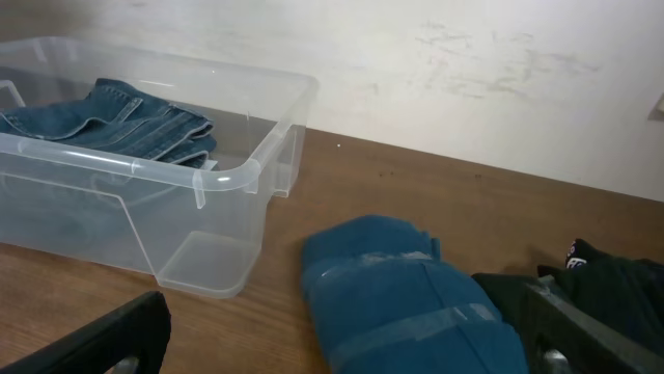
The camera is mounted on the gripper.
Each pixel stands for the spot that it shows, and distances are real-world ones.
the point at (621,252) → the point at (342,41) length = 0.493 metres.
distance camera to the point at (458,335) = 0.210 metres.
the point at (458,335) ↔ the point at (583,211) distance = 0.421 metres.
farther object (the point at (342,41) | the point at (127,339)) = The point at (342,41).
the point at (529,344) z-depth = 0.085 metres.
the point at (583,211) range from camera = 0.500 metres.
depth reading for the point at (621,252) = 0.422 metres.
